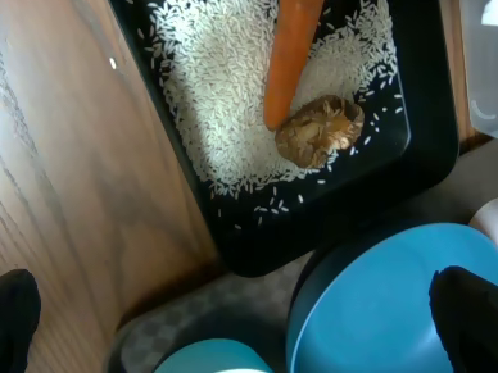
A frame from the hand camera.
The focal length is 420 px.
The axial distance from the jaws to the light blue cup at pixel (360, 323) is 7.6 inches.
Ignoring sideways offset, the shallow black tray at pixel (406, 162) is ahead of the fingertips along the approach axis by 8.6 inches.
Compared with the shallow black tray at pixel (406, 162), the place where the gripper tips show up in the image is lower.
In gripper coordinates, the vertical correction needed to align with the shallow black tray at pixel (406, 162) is 3.4 inches down.
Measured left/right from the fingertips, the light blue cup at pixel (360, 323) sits 4.4 inches to the right.
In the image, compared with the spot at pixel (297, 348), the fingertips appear higher.
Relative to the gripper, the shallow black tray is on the right.
